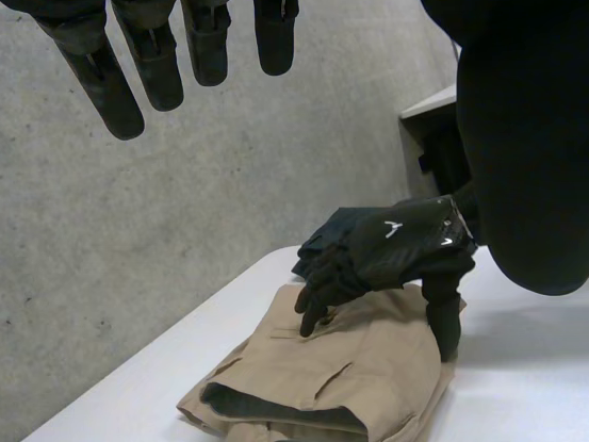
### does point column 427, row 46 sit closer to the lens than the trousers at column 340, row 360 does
no

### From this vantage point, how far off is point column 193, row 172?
86.5 cm, roughly.

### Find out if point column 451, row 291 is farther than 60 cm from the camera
no

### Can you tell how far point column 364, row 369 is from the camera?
I'd say 31.6 cm.

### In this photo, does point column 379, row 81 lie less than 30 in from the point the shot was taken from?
no

